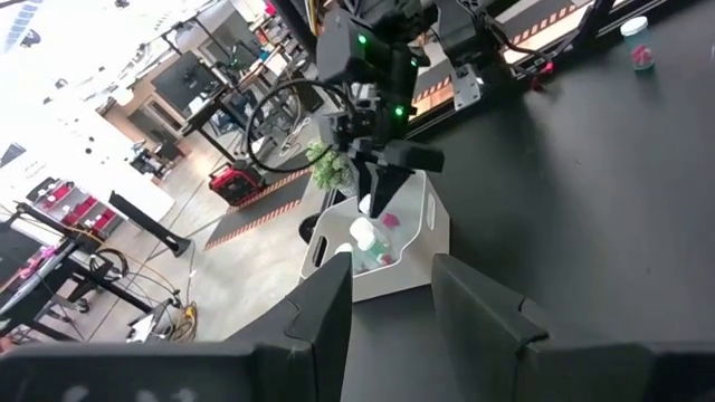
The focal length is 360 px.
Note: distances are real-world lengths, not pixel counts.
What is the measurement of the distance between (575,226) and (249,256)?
2710mm

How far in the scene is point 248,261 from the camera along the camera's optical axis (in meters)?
2.766

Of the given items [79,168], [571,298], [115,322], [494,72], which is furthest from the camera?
[79,168]

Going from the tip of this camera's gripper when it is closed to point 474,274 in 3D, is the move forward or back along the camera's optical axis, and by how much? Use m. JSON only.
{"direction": "back", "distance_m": 0.020}

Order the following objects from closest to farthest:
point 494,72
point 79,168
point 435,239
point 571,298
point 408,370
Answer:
point 571,298
point 408,370
point 435,239
point 494,72
point 79,168

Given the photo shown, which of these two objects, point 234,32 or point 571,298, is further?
point 234,32

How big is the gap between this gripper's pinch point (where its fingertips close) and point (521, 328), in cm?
5.0

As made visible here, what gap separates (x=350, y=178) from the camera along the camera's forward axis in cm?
64.0

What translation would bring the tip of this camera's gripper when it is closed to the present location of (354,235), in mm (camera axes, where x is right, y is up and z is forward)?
(-19, -24, 406)

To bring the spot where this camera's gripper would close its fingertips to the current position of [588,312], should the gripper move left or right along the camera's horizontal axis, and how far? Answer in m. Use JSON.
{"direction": "right", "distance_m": 0.191}

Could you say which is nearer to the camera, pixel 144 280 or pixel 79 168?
pixel 144 280

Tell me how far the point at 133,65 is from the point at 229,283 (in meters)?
3.199

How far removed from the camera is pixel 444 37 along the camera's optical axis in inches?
22.97

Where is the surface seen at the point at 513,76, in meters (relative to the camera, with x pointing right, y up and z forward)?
(0.267, 0.224, 0.630)

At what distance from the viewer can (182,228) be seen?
4.312m

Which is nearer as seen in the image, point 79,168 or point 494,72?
point 494,72

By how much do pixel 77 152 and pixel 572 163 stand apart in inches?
198.21

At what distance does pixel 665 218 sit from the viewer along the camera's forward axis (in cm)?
32.9

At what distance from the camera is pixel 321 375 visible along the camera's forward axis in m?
0.063

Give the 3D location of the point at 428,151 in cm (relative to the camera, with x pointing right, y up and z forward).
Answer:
(7.1, 5.6, 38.2)

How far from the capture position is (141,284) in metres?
3.466

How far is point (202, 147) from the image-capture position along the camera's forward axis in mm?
5038

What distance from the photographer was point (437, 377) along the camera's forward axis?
363mm

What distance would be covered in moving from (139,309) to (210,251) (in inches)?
29.15

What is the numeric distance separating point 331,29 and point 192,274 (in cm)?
340.8

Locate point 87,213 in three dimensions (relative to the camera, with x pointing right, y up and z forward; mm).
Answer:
(-3243, -111, 4253)

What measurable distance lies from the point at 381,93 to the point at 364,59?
5.5 cm
